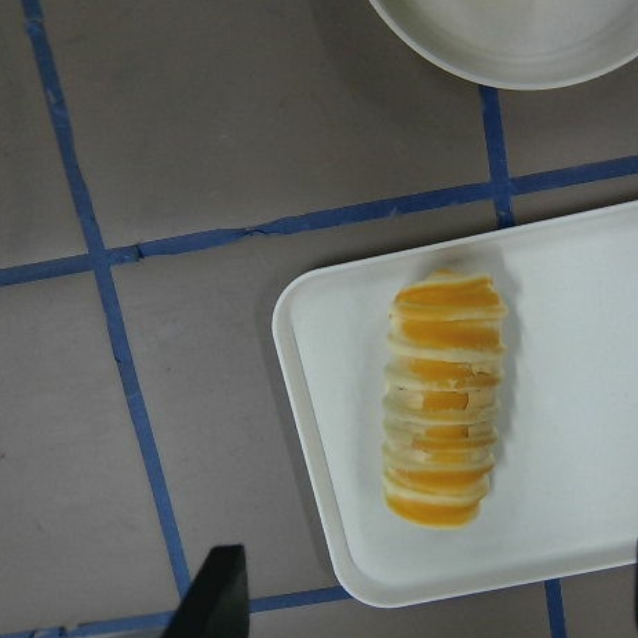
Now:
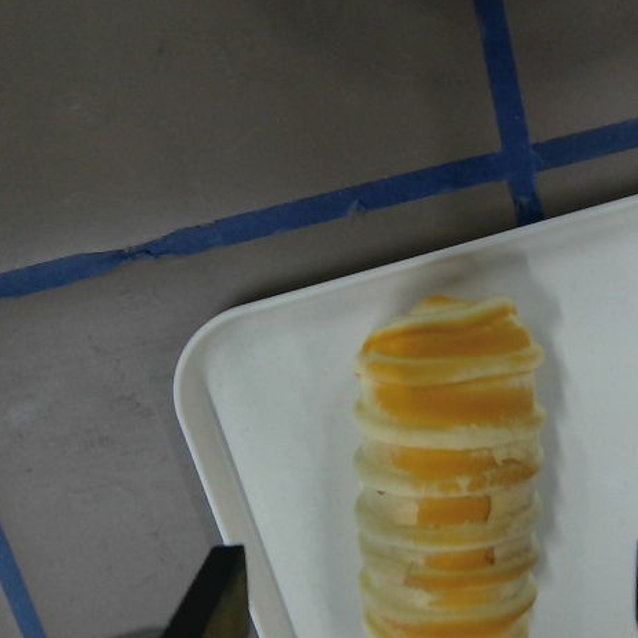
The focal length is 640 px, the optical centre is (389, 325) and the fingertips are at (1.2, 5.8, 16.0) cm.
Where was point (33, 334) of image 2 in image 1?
[181, 279]
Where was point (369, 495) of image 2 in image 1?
[393, 391]
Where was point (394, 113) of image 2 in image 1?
[424, 154]
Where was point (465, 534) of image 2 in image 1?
[451, 415]
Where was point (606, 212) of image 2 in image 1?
[554, 224]
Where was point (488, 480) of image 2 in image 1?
[467, 382]
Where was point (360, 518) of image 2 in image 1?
[385, 407]
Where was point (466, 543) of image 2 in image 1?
[451, 421]
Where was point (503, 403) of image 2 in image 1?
[480, 336]
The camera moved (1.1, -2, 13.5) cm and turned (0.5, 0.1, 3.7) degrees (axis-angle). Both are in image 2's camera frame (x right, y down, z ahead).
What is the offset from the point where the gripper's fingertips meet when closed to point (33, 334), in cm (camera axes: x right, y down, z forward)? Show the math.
Match in image 1: (181, 279)
Lens distortion: small
Corrected for the turn = (181, 279) rotated by (-0.5, -0.1, -3.7) degrees = (178, 298)
Shift in x = 178 - 33 = 145 px
Pixels from centre = 178 - 389 = -211 px
Depth = (focal length × move right - pixels from centre × move ahead) / shift = (640 × 1.1 - (-211) × 13.5) / 145 = (704 - (-2848.5)) / 145 = 3552.5 / 145 = 24.5 cm
Right of the camera = (x - centre x) × depth / focal length = (33 - 389) × 24.5 / 640 = -13.6 cm
Down from the camera = (y - centre y) × depth / focal length = (334 - 325) × 24.5 / 640 = 0.3 cm
From the fingertips = (right, down, depth) - fingertips = (-13.6, 0.3, 24.5) - (1.2, 5.8, 16.0) = (-14.8, -5.5, 8.5) cm
Between the fingers? no
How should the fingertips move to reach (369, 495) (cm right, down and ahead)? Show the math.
Match in image 1: (393, 391)
Lens distortion: small
Corrected for the turn = (393, 391) rotated by (-0.5, -0.1, -3.7) degrees = (396, 396)
Shift in y = 396 - 495 = -99 px
Pixels from centre = 396 - 325 = 71 px
Depth = (focal length × move down - pixels from centre × move ahead) / shift = (640 × (-2) - 71 × 13.5) / (-99) = (-1280 - 958.5) / (-99) = -2238.5 / (-99) = 22.6 cm
Right of the camera = (x - centre x) × depth / focal length = (369 - 389) × 22.6 / 640 = -0.7 cm
Down from the camera = (y - centre y) × depth / focal length = (495 - 325) × 22.6 / 640 = 6.0 cm
From the fingertips = (right, down, depth) - fingertips = (-0.7, 6.0, 22.6) - (1.2, 5.8, 16.0) = (-1.9, 0.2, 6.6) cm
Between the fingers? no
